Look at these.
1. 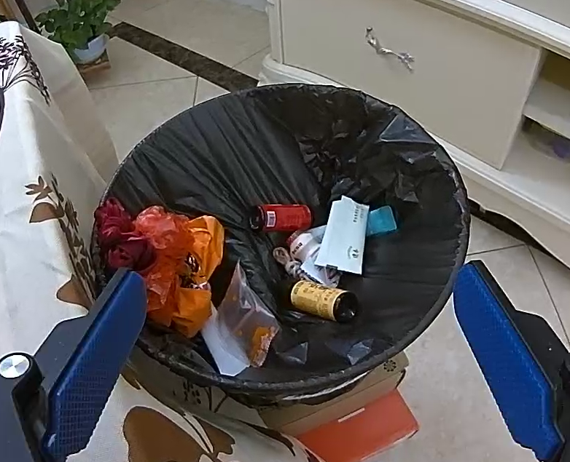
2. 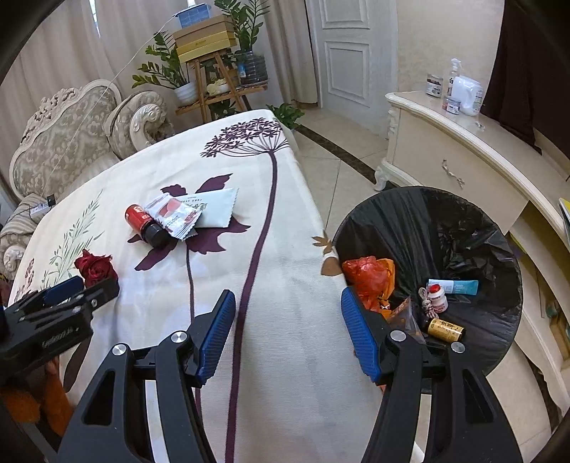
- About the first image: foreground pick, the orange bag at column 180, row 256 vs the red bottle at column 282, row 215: orange bag
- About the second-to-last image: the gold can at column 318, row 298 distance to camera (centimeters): 32.4
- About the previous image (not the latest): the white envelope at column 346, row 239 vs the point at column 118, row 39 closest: white envelope at column 346, row 239
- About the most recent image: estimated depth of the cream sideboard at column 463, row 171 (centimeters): 54.5
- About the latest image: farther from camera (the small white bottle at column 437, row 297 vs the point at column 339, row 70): point at column 339, row 70
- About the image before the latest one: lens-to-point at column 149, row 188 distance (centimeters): 35.7
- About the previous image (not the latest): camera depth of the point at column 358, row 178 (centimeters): 40.1
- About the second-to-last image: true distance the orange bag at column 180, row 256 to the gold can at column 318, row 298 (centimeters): 10.3
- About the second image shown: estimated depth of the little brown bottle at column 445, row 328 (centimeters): 19.9
